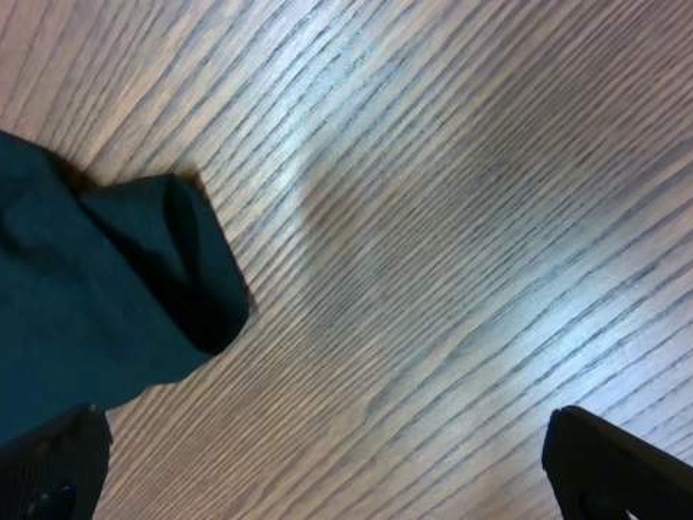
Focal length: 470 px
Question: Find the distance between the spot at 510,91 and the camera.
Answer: 7 inches

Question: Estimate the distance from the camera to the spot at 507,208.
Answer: 7 inches

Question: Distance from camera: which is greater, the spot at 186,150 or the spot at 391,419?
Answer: the spot at 391,419

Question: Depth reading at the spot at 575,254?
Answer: 7 inches

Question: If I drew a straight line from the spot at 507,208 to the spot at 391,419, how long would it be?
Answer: 4 inches

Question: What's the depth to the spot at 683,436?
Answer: 8 inches

